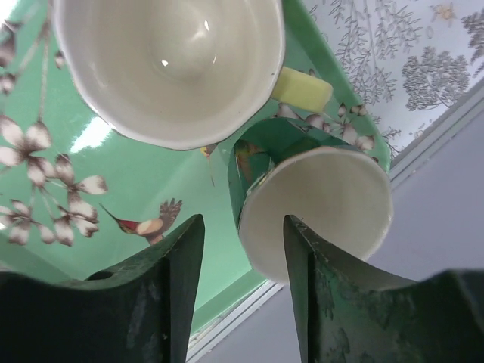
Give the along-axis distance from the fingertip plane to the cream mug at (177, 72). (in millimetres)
122mm
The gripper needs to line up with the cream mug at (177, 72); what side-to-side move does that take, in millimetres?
Left: 47mm
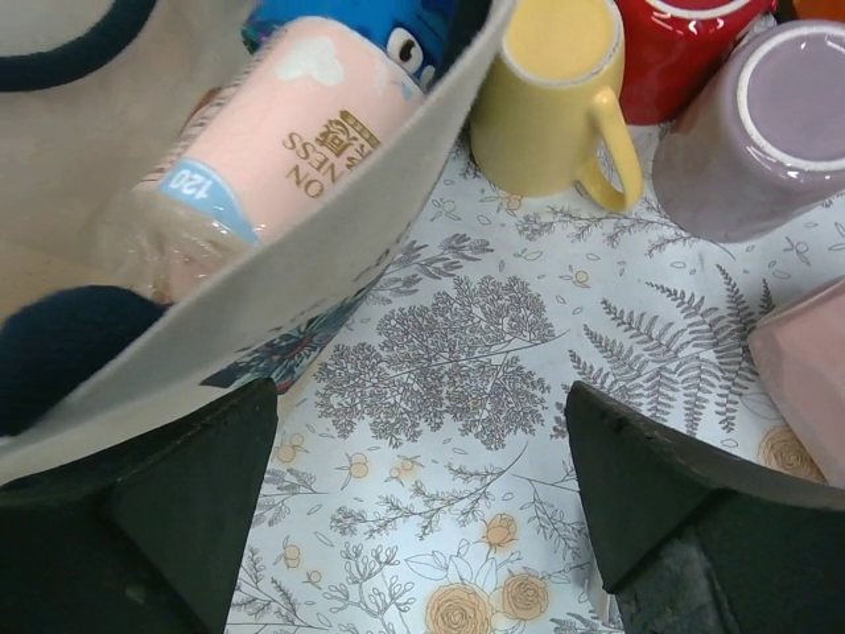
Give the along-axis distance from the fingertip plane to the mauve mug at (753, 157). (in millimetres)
128mm
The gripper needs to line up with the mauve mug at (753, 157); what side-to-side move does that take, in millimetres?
Right: 152mm
